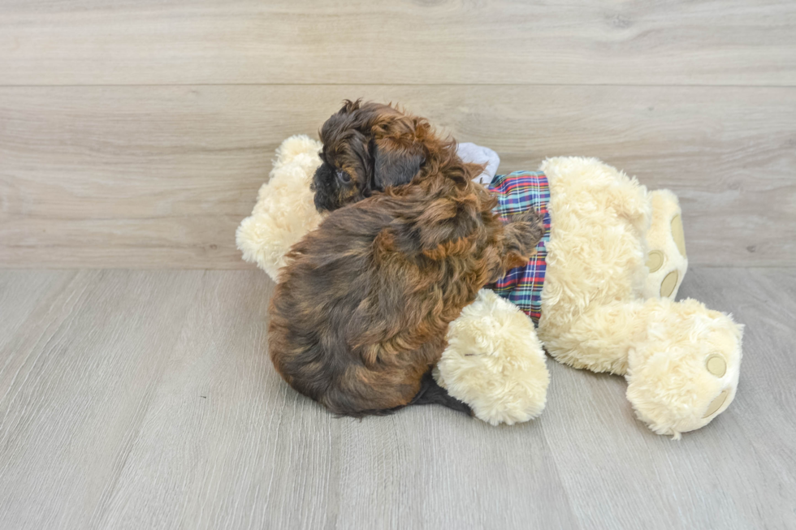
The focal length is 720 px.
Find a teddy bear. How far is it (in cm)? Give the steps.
Position in the image: (577, 298)
Endpoints: (256, 204), (739, 355)
Size in pixels = √((739 − 256)² + (355 − 204)²) = 506 px
Physical size ≈ 43.6 cm
Depth = focal length × physical size / size in pixels = 720 × 43.6 / 506 = 62.0 cm
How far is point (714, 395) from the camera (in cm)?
55.3
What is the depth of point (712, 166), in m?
0.751
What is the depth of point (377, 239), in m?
0.526
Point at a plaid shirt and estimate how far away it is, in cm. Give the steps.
Position in the image: (509, 205)
Endpoints: (521, 171), (534, 322)
Size in pixels = √((534 − 521)² + (322 − 171)²) = 152 px
Physical size ≈ 13.3 cm
Depth = focal length × physical size / size in pixels = 720 × 13.3 / 152 = 63.0 cm
